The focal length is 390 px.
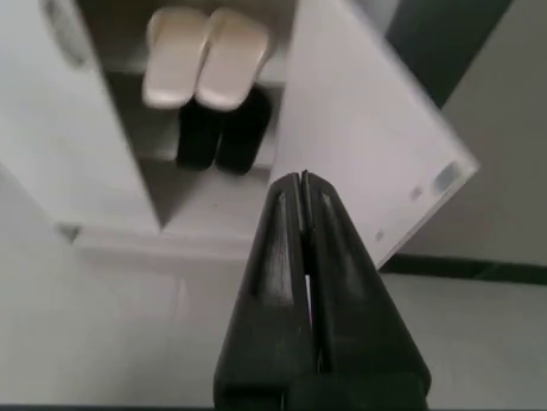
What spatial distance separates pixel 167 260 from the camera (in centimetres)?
111.2

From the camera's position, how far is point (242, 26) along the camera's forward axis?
1.899ft

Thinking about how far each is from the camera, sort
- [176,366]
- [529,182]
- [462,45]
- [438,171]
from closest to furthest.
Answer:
1. [438,171]
2. [462,45]
3. [529,182]
4. [176,366]

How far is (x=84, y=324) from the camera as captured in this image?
3.363 ft

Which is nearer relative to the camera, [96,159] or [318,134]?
[318,134]

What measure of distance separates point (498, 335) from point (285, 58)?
0.993 meters

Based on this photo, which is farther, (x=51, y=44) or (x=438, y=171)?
(x=51, y=44)

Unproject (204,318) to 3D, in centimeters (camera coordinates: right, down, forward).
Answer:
(-18.9, 30.8, 105.1)

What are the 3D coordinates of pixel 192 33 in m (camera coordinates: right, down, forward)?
(-0.122, -0.258, 0.580)

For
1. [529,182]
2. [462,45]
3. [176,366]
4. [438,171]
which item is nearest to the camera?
[438,171]

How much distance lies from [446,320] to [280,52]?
0.892 meters

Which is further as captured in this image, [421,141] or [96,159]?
[96,159]

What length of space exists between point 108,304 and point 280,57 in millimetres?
810

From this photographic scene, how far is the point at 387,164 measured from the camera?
350mm

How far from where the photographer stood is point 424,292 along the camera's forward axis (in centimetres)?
112.9

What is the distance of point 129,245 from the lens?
1.094 metres

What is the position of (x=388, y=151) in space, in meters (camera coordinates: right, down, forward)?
(0.101, -0.048, 0.342)

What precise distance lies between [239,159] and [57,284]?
2.189 feet

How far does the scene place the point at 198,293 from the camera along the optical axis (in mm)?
1079

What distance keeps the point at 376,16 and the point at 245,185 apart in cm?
51.4

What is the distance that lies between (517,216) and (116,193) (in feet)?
2.735

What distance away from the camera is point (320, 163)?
488 millimetres

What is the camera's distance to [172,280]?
3.569ft
